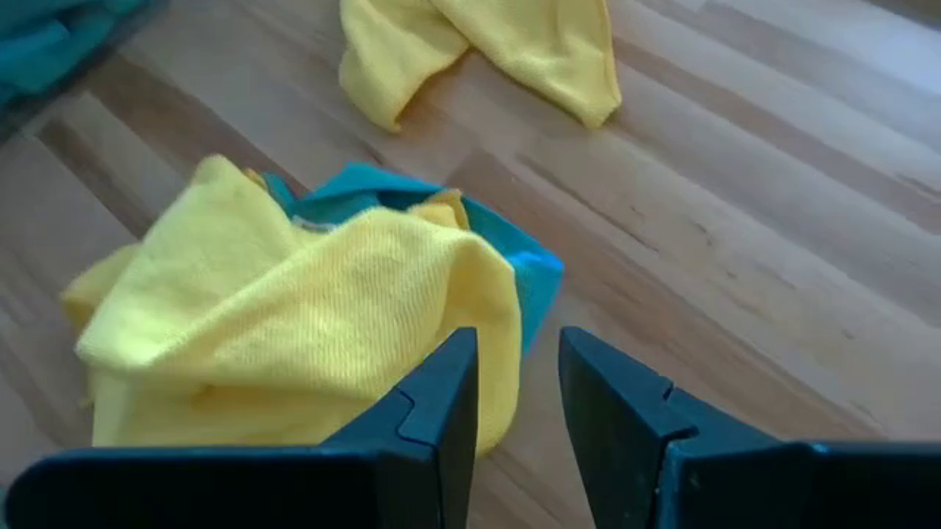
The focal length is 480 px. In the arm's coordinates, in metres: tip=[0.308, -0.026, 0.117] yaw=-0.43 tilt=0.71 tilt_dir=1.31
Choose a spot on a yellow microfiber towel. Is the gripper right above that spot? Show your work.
Yellow microfiber towel: pixel (259, 321)
Spot straight below the gripper: (541, 392)
Offset right in the image ≈ -0.106 m
Offset up in the image ≈ 0.022 m
Image right, in the arm's axes = (cos(yaw), sin(yaw)) = (cos(-0.43), sin(-0.43)) = (0.909, -0.417)
Image up, in the arm's axes = (-sin(yaw), cos(yaw)) = (0.417, 0.909)
Move = offset right × image right + offset up × image up = -0.106 × (0.909, -0.417) + 0.022 × (0.417, 0.909) = (-0.087, 0.064) m
New position = tip + move = (0.308, -0.026) + (-0.087, 0.064) = (0.221, 0.038) m
Distance to move = √((-0.087)² + 0.064²) = 0.108 m
Lined up (within 0.02 m)? 0.108 ≥ 0.02, so no
